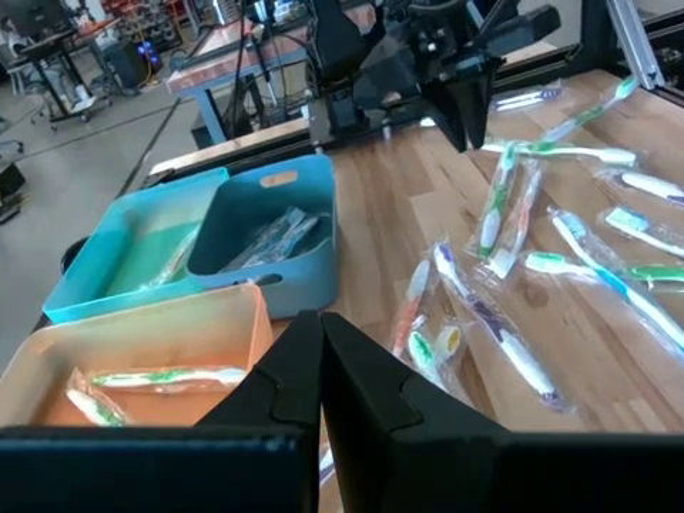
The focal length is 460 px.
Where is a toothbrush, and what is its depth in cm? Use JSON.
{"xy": [566, 221], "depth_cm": 41.7}
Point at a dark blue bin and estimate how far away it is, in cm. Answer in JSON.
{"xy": [297, 280], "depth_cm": 41.2}
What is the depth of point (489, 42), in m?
0.347
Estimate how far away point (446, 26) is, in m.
0.347
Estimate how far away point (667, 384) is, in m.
0.288
